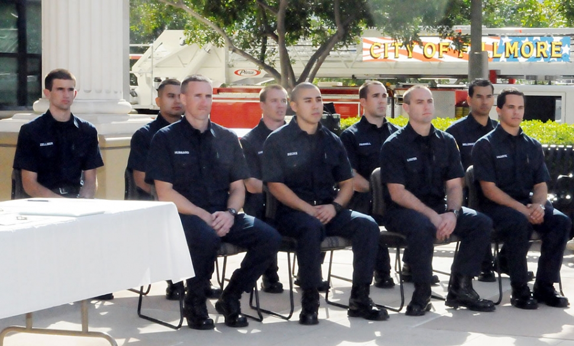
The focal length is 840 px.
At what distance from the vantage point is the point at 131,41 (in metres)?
59.8

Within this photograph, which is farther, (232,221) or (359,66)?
(359,66)

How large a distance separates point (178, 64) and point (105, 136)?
19.0 metres

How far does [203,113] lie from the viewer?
5.84 m

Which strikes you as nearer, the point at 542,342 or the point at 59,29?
the point at 542,342

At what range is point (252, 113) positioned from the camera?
2280 cm

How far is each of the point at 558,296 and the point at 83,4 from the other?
538 cm

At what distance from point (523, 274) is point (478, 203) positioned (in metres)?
0.75

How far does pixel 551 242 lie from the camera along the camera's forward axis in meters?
6.46

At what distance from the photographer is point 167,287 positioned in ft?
22.5

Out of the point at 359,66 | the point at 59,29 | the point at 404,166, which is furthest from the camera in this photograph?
the point at 359,66

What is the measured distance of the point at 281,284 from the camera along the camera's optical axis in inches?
279

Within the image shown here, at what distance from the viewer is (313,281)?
5.75 metres

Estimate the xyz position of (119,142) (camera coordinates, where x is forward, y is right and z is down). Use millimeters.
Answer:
(8500, -1700, -313)

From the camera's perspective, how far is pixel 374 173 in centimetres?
646

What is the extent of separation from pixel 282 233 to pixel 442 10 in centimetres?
1026

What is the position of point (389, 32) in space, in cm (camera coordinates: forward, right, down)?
(1570, 192, -264)

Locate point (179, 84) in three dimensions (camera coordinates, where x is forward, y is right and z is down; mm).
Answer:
(6875, -888, -730)

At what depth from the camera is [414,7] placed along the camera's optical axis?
14812 mm

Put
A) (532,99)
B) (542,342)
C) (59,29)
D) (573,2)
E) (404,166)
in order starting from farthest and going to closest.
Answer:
(532,99), (573,2), (59,29), (404,166), (542,342)

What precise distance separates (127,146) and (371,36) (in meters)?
15.7

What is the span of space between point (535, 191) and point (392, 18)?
357 inches

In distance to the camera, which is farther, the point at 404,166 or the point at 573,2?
the point at 573,2
